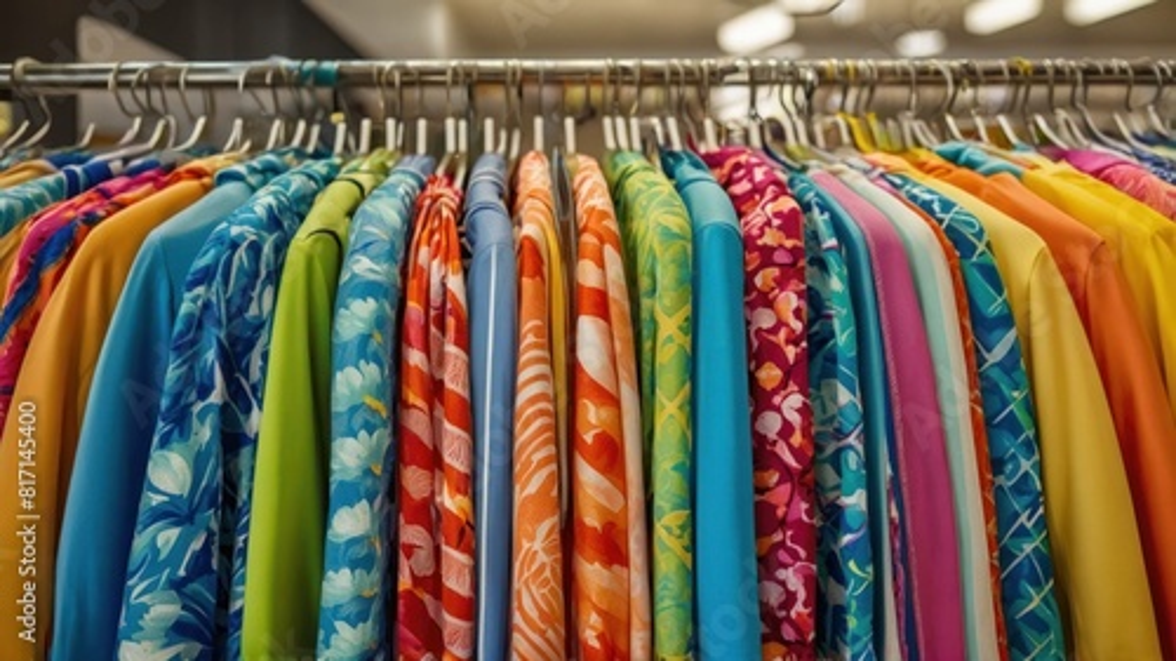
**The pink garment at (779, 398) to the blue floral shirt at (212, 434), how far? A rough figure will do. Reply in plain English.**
Best guess: 0.6 meters.

